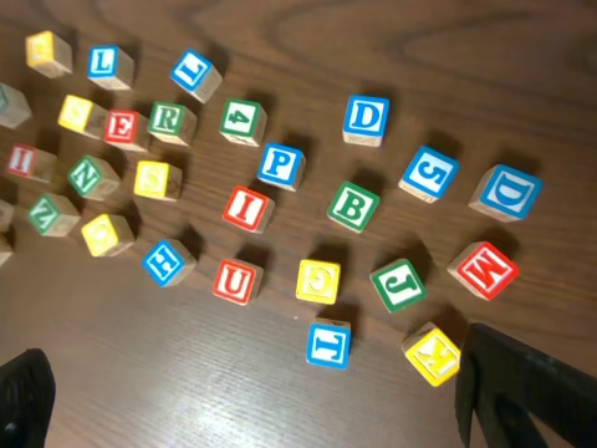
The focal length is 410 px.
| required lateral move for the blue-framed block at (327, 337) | right |
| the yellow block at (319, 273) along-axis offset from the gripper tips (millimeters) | 193 |
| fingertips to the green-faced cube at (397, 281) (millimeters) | 228 |
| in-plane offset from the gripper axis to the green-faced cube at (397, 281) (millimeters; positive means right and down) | (112, 90) |
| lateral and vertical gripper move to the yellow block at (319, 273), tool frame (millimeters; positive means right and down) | (57, 93) |
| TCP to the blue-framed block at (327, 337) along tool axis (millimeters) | 168 |
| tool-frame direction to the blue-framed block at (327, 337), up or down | down |
